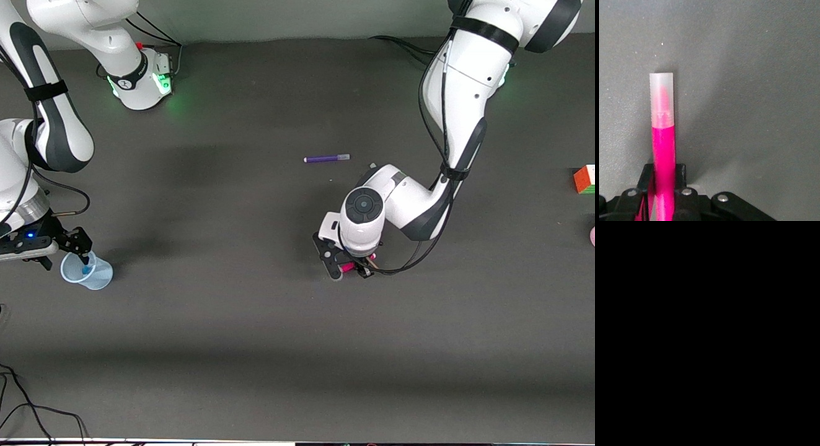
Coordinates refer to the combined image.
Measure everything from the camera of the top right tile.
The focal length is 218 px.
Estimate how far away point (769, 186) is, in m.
0.157
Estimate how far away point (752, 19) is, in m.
0.141
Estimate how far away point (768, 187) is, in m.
0.157
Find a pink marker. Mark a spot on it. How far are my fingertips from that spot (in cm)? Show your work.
Where the fingertips would meet: at (665, 186), depth ≈ 16.4 cm
Pink marker: at (663, 141), depth ≈ 14.2 cm
Forward = object depth − fingertip depth = 14.2 − 16.4 = -2.2 cm
Right of the fingertips ≈ 0.0 cm
Down from the fingertips ≈ -3.8 cm
Distance = √(forward² + right² + down²) = √((-2.2)² + 0.0² + (-3.8)²) = 4.4 cm
